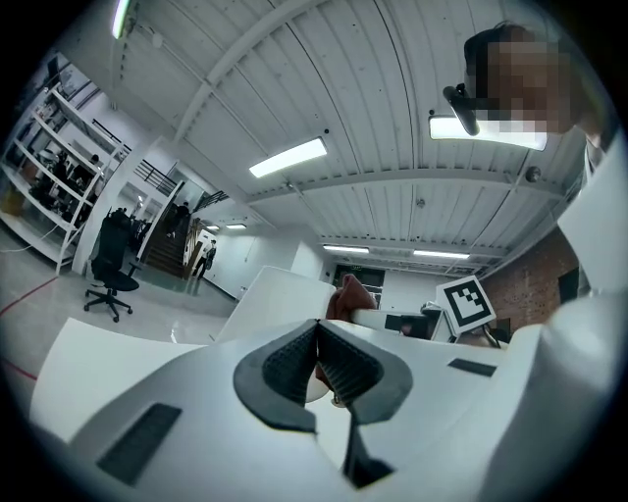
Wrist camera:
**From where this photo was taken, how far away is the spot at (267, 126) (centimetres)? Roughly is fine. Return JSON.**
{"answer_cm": 160}

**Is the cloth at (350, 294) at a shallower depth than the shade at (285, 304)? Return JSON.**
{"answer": false}

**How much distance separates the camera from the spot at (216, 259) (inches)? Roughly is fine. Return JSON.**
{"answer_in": 201}

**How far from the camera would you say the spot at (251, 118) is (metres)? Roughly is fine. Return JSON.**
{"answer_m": 1.50}

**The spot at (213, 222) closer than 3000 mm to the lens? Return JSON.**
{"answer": false}

